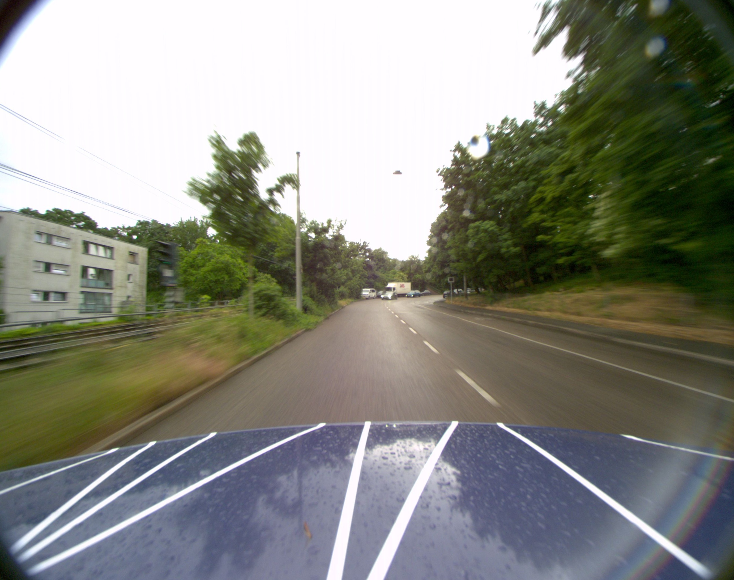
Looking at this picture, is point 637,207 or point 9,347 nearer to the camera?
point 637,207

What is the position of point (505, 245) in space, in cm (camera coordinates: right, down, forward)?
(882, -301, 1655)

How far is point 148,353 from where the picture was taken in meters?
5.36

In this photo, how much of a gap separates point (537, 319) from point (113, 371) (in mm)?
15871

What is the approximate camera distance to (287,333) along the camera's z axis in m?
9.10

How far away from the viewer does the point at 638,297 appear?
1054 cm

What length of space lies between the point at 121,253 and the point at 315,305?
101 feet

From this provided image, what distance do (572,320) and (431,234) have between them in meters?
16.0

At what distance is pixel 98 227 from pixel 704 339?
251 feet

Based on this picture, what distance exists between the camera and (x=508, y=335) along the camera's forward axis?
9697mm

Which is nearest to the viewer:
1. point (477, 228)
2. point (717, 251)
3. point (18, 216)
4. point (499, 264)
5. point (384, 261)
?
point (717, 251)

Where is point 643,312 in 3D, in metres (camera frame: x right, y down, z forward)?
(9.79, 0.71, 9.19)

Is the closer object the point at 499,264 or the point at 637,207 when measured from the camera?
the point at 637,207

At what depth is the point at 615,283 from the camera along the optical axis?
13877mm

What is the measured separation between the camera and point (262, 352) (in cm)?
670

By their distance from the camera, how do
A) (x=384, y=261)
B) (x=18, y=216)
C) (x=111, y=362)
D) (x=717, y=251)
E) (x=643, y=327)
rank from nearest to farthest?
(x=111, y=362) < (x=717, y=251) < (x=643, y=327) < (x=18, y=216) < (x=384, y=261)

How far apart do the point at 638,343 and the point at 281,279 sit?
49565mm

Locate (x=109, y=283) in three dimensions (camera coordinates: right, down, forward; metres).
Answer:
(-30.41, -1.14, 30.27)

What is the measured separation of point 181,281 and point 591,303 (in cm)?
4520

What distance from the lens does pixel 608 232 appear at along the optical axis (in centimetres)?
909

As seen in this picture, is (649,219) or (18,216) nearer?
(649,219)

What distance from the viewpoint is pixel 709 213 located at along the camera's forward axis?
6.36 meters

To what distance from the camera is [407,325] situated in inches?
494
